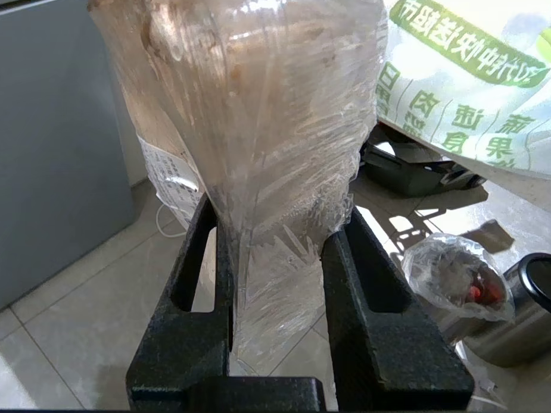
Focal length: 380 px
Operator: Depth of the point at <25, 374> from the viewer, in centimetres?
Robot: Around 95.3 centimetres.
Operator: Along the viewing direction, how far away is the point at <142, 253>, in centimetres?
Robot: 122.7 centimetres or so.
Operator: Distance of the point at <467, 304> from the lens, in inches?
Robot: The camera is 37.2 inches from the point at <467, 304>.
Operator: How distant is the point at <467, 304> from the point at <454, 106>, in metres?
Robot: I get 0.694 metres.
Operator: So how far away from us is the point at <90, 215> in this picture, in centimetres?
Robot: Roughly 109.1 centimetres from the viewpoint.
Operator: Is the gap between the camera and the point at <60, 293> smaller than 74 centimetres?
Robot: No.
